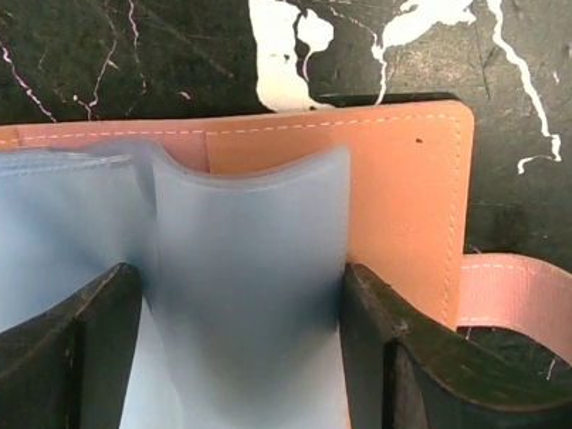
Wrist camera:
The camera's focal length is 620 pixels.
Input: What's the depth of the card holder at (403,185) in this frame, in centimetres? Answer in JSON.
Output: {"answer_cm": 14.2}
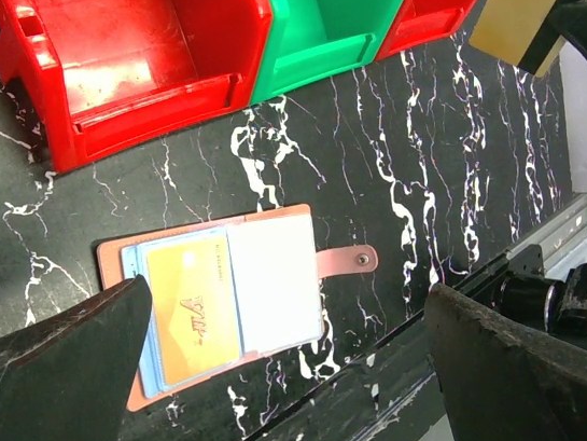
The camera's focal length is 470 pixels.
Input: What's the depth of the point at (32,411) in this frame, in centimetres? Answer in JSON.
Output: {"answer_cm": 8.2}
